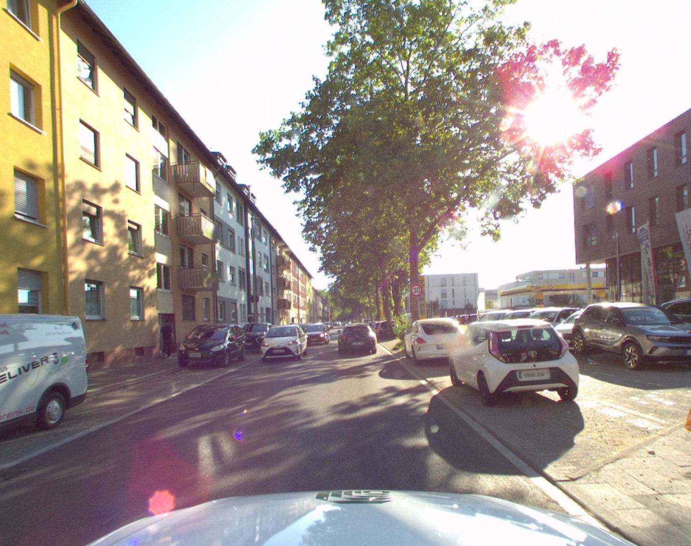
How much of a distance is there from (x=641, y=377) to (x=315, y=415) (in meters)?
7.46

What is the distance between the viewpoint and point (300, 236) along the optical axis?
33.4 metres

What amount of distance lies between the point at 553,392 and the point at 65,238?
48.4 feet

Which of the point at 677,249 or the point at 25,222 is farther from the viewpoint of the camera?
the point at 677,249

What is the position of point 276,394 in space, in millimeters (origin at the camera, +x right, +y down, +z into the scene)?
(-1589, 2732, 9984)

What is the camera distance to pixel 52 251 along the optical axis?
14.1 m

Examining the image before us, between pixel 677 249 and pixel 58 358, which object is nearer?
pixel 58 358

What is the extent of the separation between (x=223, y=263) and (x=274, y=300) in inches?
840

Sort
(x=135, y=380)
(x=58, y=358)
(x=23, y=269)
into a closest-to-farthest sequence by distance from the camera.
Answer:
1. (x=58, y=358)
2. (x=23, y=269)
3. (x=135, y=380)

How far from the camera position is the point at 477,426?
257 inches

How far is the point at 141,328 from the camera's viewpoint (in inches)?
775

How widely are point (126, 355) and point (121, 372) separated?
2.54m

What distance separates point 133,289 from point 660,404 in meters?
18.9

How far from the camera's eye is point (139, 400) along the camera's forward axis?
1009 centimetres

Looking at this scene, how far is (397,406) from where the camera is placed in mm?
8217

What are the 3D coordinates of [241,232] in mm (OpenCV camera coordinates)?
(-9014, -3338, 39206)

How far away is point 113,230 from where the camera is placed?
18107mm

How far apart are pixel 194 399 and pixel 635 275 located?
34402 millimetres

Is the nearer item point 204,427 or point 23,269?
point 204,427

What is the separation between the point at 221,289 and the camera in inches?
1265

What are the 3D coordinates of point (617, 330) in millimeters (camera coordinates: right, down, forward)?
(7004, 1483, 11532)

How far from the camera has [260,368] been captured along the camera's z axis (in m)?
16.7

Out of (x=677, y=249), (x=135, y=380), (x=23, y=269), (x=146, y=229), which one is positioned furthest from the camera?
(x=677, y=249)
